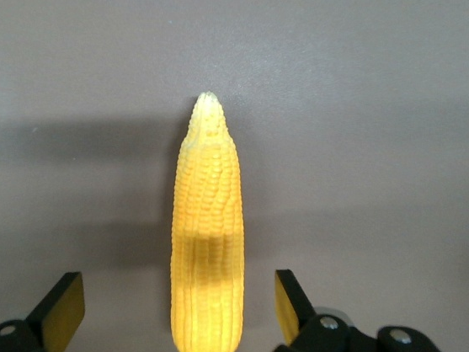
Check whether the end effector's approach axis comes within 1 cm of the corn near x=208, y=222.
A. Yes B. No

B.

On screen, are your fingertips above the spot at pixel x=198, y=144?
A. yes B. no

B.

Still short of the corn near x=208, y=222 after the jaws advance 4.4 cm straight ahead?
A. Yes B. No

B.

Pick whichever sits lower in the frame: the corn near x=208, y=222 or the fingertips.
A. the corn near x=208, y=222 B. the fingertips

B.

